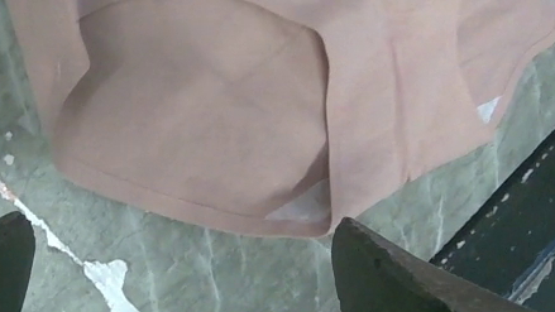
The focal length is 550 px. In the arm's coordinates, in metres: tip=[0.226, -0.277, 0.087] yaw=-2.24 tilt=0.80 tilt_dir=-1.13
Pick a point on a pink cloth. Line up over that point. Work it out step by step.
Pink cloth: at (280, 8)
Spot straight below the gripper: (107, 171)
Offset right in the image ≈ 0.075 m
Offset up in the image ≈ 0.065 m
Image right, in the arm's axes = (cos(yaw), sin(yaw)) = (cos(-2.24), sin(-2.24)) = (-0.620, -0.784)
Image up, in the arm's axes = (-sin(yaw), cos(yaw)) = (0.784, -0.620)
Move = offset right * image right + offset up * image up = 0.075 * (-0.620, -0.784) + 0.065 * (0.784, -0.620) = (0.004, -0.099) m
Target = tip + move = (0.226, -0.277) + (0.004, -0.099) = (0.230, -0.376) m
Distance to move = sqrt(0.004^2 + (-0.099)^2) = 0.099 m
Lined up already (within 0.02 m)? 0.099 >= 0.02, so no
